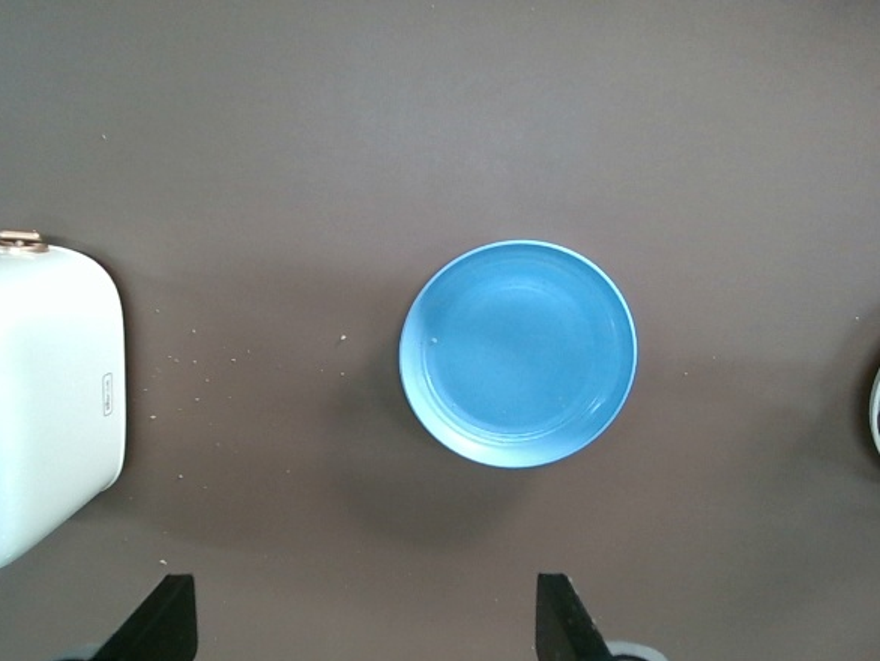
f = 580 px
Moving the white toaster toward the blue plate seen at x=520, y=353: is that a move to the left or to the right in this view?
right
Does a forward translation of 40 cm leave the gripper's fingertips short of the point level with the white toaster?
no
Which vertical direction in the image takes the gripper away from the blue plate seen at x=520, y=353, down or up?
down
